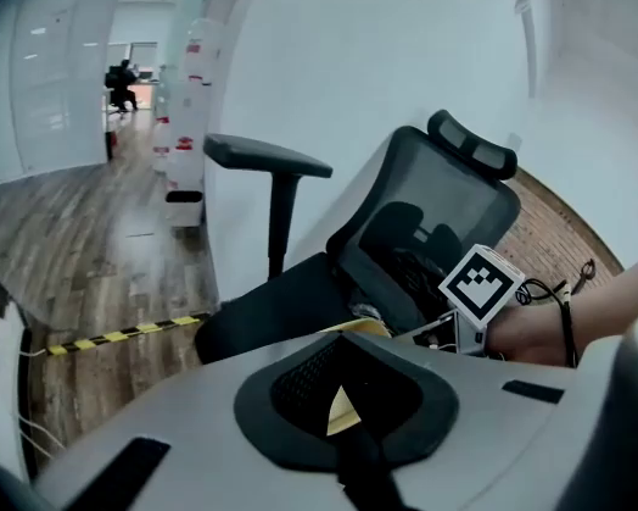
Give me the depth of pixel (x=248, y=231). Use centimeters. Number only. 59.6
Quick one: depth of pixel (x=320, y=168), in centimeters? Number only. 31.0
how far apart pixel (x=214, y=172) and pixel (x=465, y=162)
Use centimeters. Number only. 81.8
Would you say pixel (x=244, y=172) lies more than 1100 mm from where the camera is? Nope.
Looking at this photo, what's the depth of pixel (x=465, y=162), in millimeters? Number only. 502
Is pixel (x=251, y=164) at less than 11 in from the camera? Yep.
